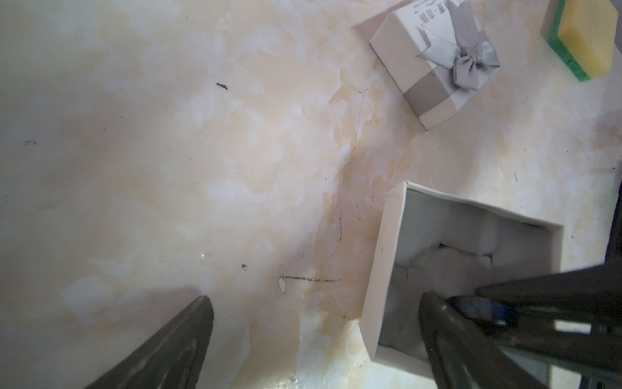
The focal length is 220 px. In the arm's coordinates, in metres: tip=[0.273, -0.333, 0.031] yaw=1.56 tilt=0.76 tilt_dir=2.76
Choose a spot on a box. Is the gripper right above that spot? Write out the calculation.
Box: pixel (409, 31)
Where the gripper would land: (301, 297)
Offset right in the image ≈ 0.061 m
Offset up in the image ≈ 0.148 m
Image right, in the arm's axes = (cos(yaw), sin(yaw)) = (cos(1.56), sin(1.56)) = (0.011, 1.000)
Image up, in the arm's axes = (-sin(yaw), cos(yaw)) = (-1.000, 0.011)
Move = offset right × image right + offset up × image up = 0.061 × (0.011, 1.000) + 0.148 × (-1.000, 0.011) = (-0.147, 0.063) m
Target = tip + move = (0.273, -0.333) + (-0.147, 0.063) = (0.126, -0.270) m
Length of the move = √((-0.147)² + 0.063²) = 0.160 m
Lined up (within 0.02 m)? 0.160 ≥ 0.02, so no
